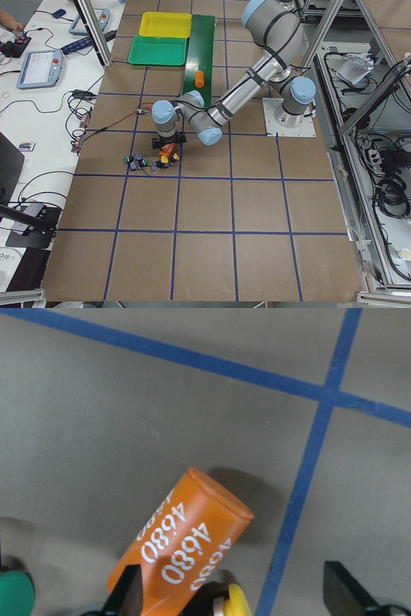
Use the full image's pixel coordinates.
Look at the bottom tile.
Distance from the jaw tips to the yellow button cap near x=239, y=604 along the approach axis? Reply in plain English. About 1.4 cm, forward only.
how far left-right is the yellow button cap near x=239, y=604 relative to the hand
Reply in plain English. About 0.7 cm right.
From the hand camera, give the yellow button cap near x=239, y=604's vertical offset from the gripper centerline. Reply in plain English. 2.9 cm down relative to the gripper axis.
